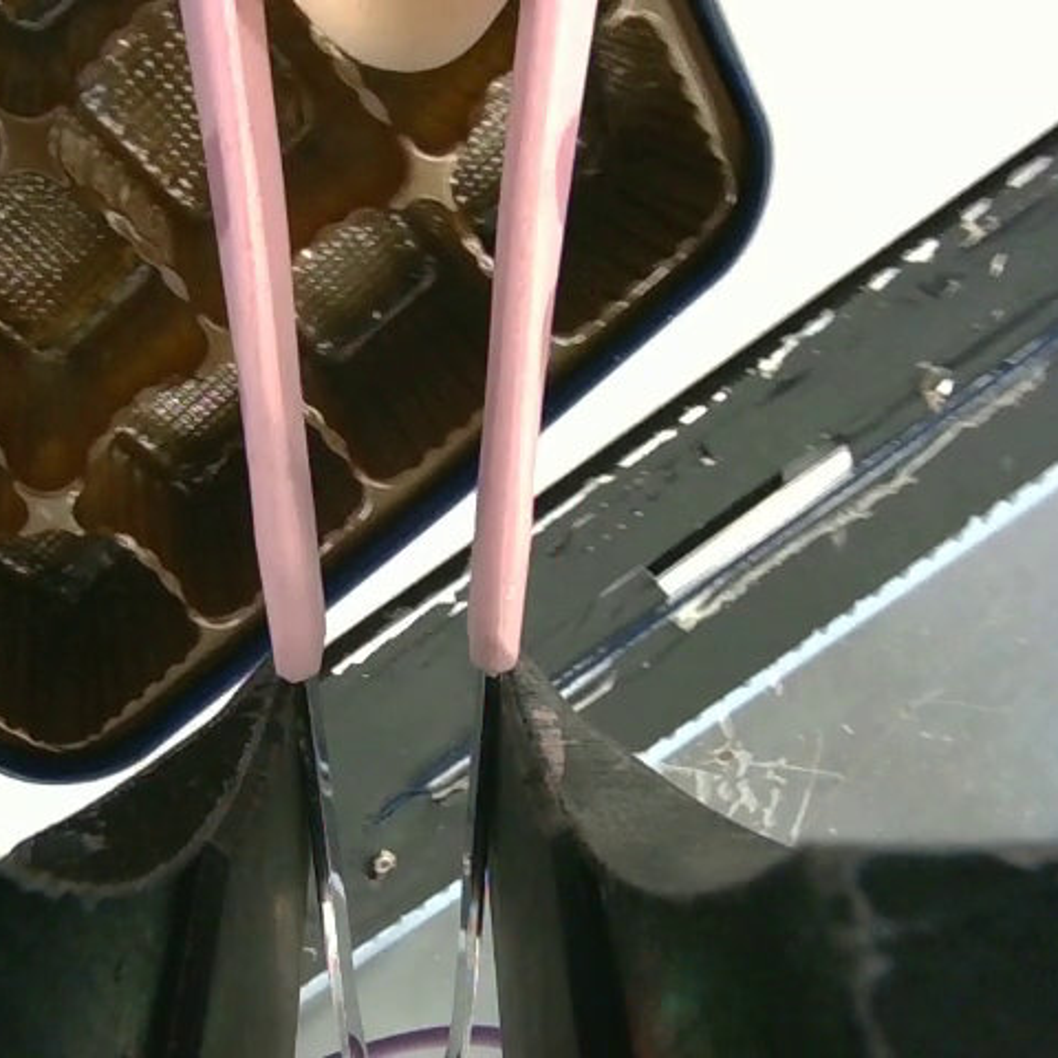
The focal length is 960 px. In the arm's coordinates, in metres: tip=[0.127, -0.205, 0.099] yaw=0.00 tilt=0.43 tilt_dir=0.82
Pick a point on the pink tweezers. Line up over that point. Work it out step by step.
Pink tweezers: pixel (256, 197)
Spot straight below the gripper: (333, 514)
Offset right in the picture ≈ -0.019 m
Offset up in the picture ≈ 0.074 m
Picture right, in the arm's axes = (cos(yaw), sin(yaw)) = (cos(0.00), sin(0.00)) = (1.000, 0.000)
Picture up, in the arm's axes = (-sin(yaw), cos(yaw)) = (0.000, 1.000)
Move = offset right × picture right + offset up × picture up = -0.019 × (1.000, 0.000) + 0.074 × (0.000, 1.000) = (-0.019, 0.074) m
New position = tip + move = (0.127, -0.205) + (-0.019, 0.074) = (0.108, -0.131) m
Length of the move = √((-0.019)² + 0.074²) = 0.076 m
Lined up before moving (within 0.02 m)? 0.076 ≥ 0.02, so no
